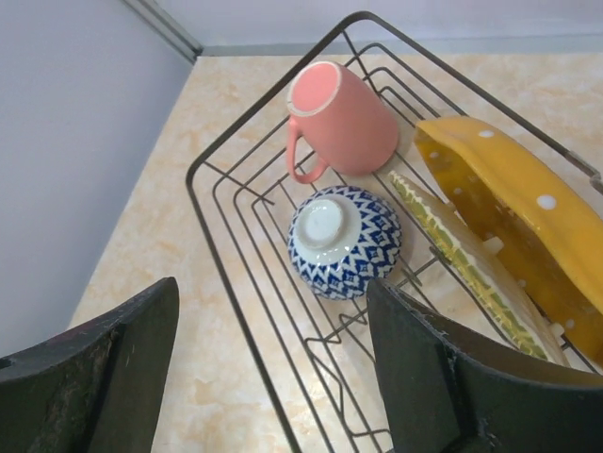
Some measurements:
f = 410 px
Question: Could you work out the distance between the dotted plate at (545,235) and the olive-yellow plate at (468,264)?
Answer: 4.7 cm

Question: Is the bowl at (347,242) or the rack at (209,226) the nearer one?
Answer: The bowl

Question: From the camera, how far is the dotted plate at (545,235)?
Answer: 17.1 cm

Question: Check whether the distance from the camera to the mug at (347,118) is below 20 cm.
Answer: No

